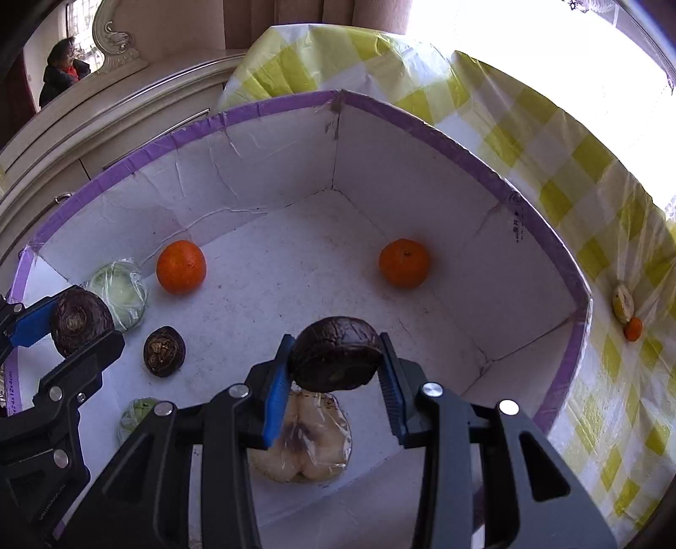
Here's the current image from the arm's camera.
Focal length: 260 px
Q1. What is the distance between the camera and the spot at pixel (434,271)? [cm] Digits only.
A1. 20.9

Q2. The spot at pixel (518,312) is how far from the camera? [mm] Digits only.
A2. 146

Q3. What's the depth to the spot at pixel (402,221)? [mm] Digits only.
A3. 218

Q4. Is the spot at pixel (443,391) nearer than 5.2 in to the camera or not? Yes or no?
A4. Yes.

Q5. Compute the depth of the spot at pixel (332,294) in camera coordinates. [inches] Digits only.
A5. 8.4

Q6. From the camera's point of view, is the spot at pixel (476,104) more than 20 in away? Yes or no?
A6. No.

